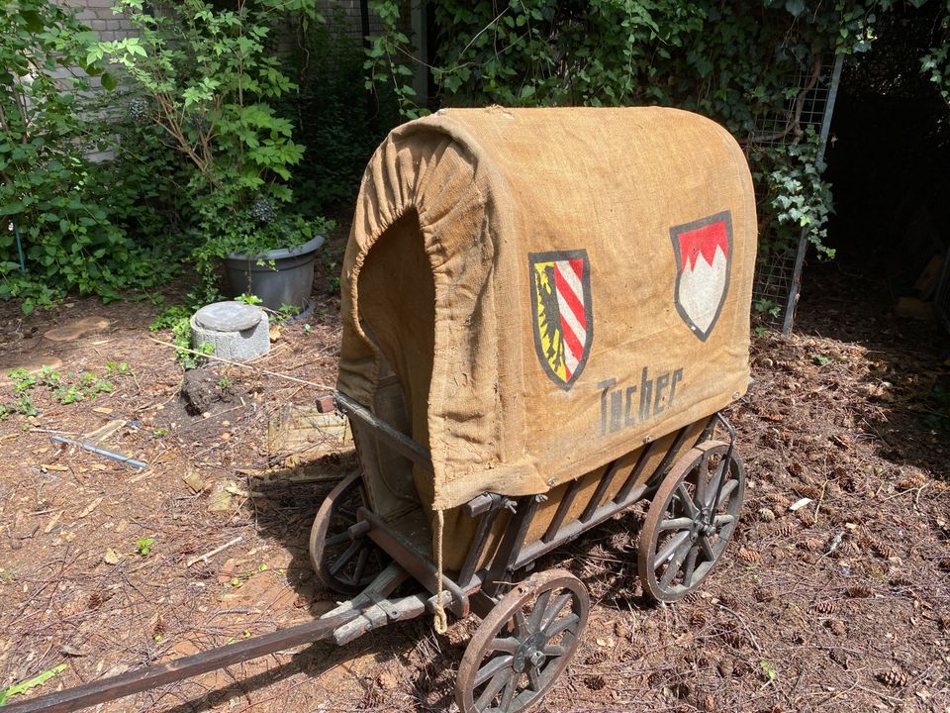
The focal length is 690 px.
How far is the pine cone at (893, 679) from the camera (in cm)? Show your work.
Edges: (875, 674), (907, 683)
Real span ~ 15.4 cm
Span in pixels = sqrt((907 - 875)**2 + (683 - 674)**2) = 33 px
Depth = focal length * real span / span in pixels = 690 * 15.4 / 33 = 322.0 cm
